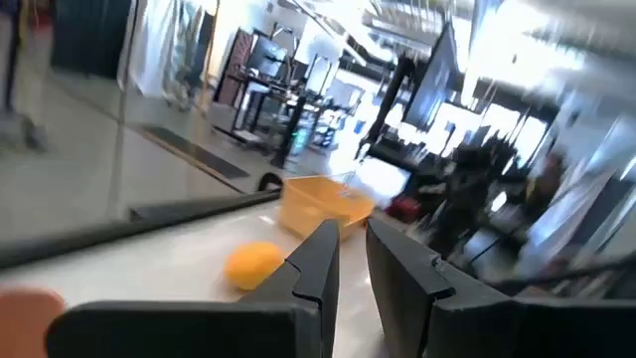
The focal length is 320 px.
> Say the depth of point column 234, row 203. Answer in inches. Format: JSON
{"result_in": 23.4}
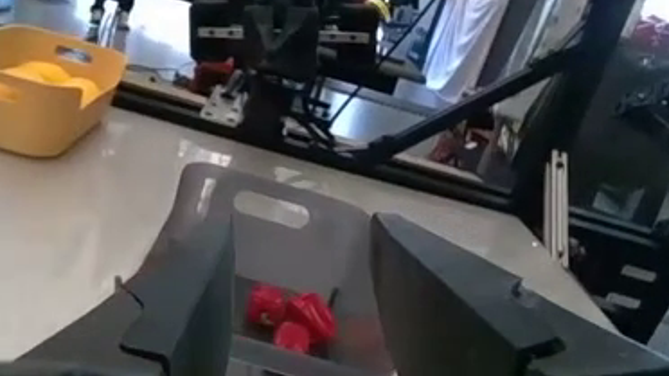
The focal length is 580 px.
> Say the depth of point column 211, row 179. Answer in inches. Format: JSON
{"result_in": 16.5}
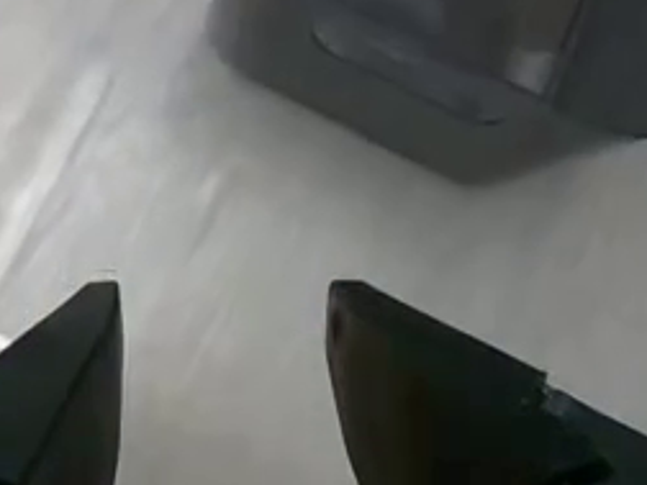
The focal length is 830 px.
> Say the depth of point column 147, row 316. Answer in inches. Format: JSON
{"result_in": 10.4}
